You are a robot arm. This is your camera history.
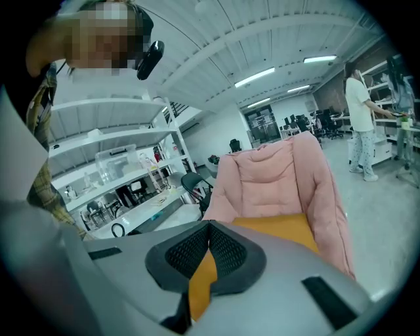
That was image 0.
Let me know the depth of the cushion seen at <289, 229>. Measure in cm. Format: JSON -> {"value_cm": 28.4}
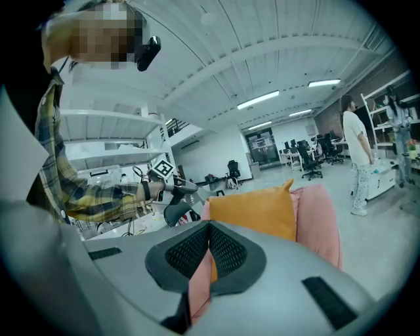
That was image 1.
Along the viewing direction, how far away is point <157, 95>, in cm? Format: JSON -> {"value_cm": 173.9}
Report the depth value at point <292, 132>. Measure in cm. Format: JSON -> {"value_cm": 430.2}
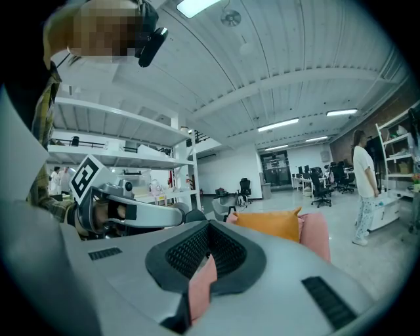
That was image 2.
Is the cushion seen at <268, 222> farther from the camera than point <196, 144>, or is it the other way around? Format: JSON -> {"value": "point <196, 144>"}
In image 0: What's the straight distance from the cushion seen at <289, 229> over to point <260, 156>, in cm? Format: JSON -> {"value_cm": 43.4}
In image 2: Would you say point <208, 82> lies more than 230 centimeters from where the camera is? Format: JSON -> {"value": false}
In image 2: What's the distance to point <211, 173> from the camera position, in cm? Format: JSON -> {"value_cm": 551.3}
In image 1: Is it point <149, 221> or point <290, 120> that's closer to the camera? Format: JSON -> {"value": "point <149, 221>"}
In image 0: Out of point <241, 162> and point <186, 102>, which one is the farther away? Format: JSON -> {"value": "point <186, 102>"}
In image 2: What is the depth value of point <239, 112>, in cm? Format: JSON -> {"value_cm": 247.0}
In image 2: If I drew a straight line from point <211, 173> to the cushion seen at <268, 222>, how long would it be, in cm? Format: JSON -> {"value_cm": 509.7}
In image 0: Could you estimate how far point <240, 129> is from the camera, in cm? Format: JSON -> {"value_cm": 436.7}
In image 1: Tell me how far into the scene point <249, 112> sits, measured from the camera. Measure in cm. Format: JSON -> {"value_cm": 370.4}
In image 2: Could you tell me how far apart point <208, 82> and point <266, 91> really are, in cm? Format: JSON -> {"value_cm": 126.5}
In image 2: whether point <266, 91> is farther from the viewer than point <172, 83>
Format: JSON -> {"value": true}
